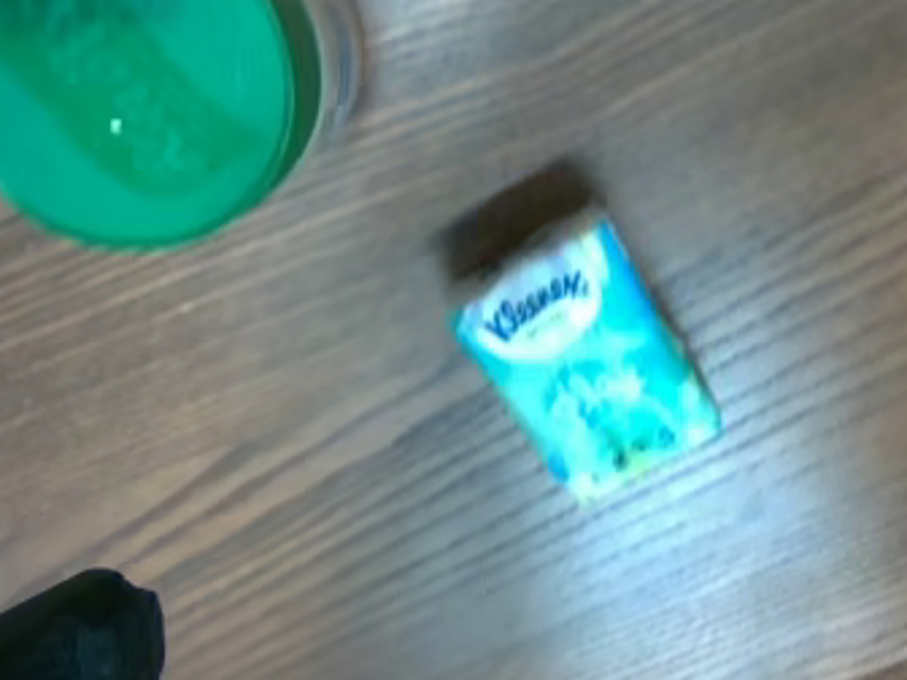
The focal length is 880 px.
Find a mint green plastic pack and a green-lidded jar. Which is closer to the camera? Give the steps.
Mint green plastic pack: at (568, 335), depth ~ 23.9 cm
Green-lidded jar: at (141, 52), depth ~ 15.6 cm
Comparison: 15.6 < 23.9
Answer: green-lidded jar
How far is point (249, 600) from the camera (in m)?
0.299
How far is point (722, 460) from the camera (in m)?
0.291
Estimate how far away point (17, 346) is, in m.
0.261
